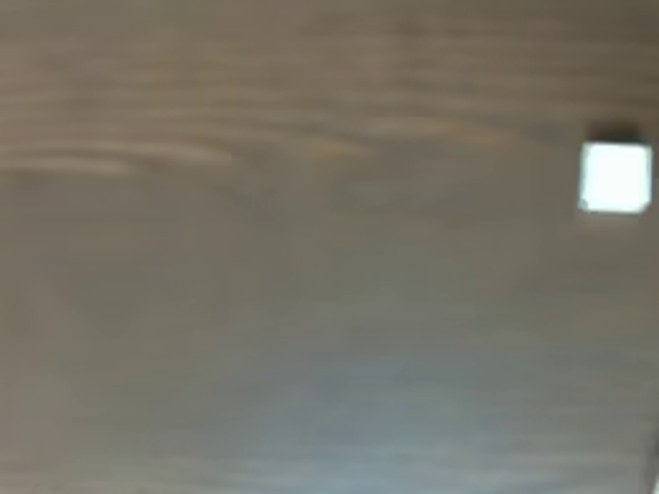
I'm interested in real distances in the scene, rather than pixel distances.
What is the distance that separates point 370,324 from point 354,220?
0.189 ft

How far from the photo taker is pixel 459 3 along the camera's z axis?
0.461 meters

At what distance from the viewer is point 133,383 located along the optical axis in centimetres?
47.2

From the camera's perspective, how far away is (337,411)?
444 millimetres

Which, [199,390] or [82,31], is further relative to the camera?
[82,31]

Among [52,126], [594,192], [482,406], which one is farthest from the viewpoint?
[52,126]

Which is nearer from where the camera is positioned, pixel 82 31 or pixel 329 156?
pixel 329 156

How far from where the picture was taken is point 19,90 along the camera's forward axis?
514mm

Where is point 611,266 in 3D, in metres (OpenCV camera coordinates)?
(0.150, 0.010, 0.421)

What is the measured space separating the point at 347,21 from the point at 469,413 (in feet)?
0.749

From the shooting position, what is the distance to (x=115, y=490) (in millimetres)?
466

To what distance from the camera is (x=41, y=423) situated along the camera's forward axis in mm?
480

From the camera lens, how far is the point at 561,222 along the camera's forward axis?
43.0 cm

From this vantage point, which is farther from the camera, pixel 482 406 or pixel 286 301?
pixel 286 301

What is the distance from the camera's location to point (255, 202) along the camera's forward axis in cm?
47.1

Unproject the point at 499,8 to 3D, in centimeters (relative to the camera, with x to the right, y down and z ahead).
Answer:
(9.6, -13.3, 45.5)

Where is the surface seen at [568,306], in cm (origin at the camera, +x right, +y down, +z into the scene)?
(12.6, 3.2, 42.3)

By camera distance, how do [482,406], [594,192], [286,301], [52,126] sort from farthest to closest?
1. [52,126]
2. [286,301]
3. [482,406]
4. [594,192]

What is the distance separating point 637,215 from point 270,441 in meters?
0.229

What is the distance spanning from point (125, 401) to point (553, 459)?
23.1 centimetres

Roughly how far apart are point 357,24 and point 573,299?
196 mm

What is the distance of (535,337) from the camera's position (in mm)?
425

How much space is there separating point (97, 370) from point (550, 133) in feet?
0.911
